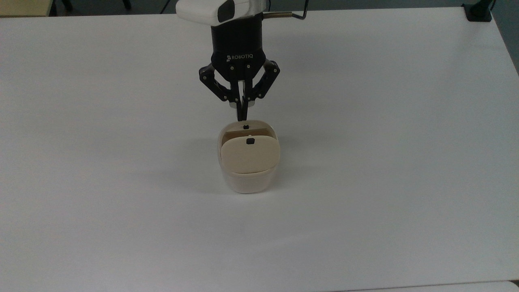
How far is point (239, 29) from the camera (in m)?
0.495
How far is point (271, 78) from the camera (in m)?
0.573
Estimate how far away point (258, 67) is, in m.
0.560
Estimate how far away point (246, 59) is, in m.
0.549
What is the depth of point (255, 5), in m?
0.480
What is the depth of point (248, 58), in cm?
54.8
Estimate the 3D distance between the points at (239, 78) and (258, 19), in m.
0.096
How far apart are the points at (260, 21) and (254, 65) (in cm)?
7.0
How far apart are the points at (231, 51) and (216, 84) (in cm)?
6.9
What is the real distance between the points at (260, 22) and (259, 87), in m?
0.105
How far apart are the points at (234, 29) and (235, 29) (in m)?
0.001
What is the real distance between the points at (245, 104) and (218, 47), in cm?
11.0
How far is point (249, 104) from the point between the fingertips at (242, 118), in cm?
3.3
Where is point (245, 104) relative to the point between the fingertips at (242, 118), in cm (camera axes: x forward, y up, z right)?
-2.7, 2.1, 0.6
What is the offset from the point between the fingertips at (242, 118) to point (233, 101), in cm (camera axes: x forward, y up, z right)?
-3.6, 2.5, -1.3
